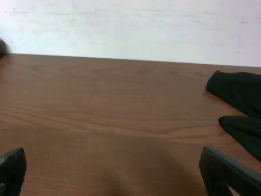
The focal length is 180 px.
the white wall at (157, 27)-pixel (81, 132) closer to camera - pixel (81, 132)
distant one of pixel (118, 76), pixel (212, 162) - pixel (118, 76)
closer: pixel (3, 110) or pixel (9, 139) - pixel (9, 139)
pixel (30, 16) distance to camera - 53.3 cm
distance camera to pixel (208, 84) - 47.3 cm
pixel (212, 162)–the white wall at (157, 27) distance - 50.9 cm
measured distance pixel (208, 84) to pixel (81, 132) - 34.0 cm
